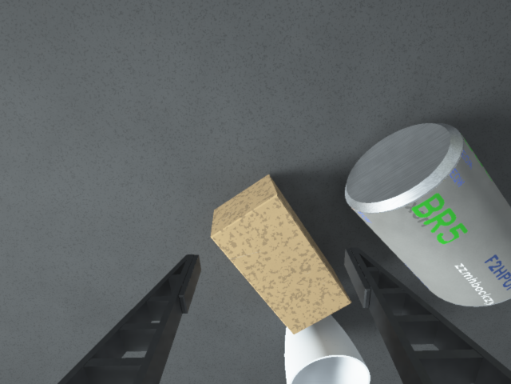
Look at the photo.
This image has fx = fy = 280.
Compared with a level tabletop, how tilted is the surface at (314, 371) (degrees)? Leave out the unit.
80
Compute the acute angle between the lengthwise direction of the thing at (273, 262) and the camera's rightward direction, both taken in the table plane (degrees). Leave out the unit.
57
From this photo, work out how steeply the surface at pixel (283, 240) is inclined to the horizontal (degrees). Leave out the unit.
0
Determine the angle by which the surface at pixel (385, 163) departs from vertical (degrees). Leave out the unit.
0
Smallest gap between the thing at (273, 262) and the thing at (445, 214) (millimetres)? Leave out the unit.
34
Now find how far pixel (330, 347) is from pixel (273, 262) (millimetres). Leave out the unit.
76
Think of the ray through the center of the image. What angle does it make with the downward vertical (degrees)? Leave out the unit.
21
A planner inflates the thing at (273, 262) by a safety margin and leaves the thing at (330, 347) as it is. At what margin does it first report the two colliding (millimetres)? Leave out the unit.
6
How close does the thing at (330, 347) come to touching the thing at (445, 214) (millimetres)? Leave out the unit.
70
